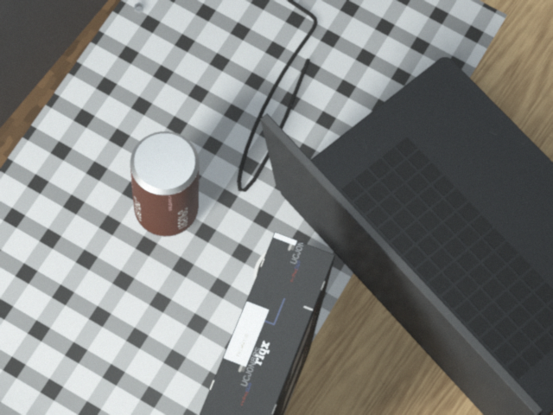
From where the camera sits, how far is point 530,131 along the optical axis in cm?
161.9

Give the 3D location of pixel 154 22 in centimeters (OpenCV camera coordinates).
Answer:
(-13.2, -20.0, 164.2)

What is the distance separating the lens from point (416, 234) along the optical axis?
155.5 cm

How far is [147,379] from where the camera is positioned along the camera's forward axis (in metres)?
1.497

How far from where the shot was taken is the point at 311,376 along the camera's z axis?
4.946ft

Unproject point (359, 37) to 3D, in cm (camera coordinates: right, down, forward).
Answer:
(8.9, -18.4, 164.9)

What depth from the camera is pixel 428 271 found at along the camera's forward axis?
1.541 metres

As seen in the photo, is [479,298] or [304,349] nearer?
[304,349]

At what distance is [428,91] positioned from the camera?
1.616 meters

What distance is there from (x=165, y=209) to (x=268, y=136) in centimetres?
14.9

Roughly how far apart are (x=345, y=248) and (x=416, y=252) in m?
0.100

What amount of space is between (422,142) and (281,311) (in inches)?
16.56

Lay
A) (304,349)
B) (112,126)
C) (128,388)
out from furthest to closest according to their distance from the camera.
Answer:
(112,126), (128,388), (304,349)

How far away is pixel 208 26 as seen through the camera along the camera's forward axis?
1.644 meters

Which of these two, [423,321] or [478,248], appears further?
[478,248]

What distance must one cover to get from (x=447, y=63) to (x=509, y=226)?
0.634ft

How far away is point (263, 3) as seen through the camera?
165.8cm

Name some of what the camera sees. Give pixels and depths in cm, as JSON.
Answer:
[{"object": "laptop", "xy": [446, 227], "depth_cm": 155.9}]
